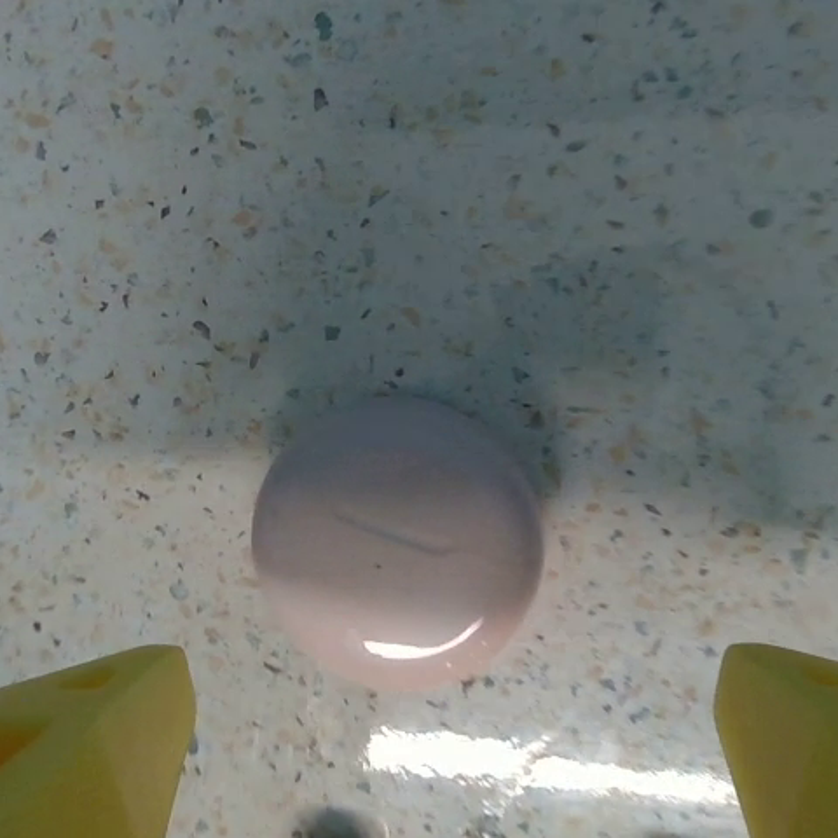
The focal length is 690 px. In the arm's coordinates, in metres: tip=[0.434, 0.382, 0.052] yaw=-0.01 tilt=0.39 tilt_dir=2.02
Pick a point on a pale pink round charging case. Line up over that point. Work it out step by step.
Pale pink round charging case: at (398, 550)
Going straight down, the gripper lands at: (469, 634)
Gap right in the image ≈ -0.011 m
Gap up in the image ≈ 0.013 m
Image right, in the arm's axes = (cos(yaw), sin(yaw)) = (cos(-0.01), sin(-0.01)) = (1.000, -0.010)
Image up, in the arm's axes = (-sin(yaw), cos(yaw)) = (0.010, 1.000)
Move = gap right × image right + gap up × image up = -0.011 × (1.000, -0.010) + 0.013 × (0.010, 1.000) = (-0.011, 0.013) m
New position = tip + move = (0.434, 0.382) + (-0.011, 0.013) = (0.423, 0.395) m
Length of the move = √((-0.011)² + 0.013²) = 0.017 m
Lined up before the move (within 0.02 m)? 0.017 < 0.02, so yes
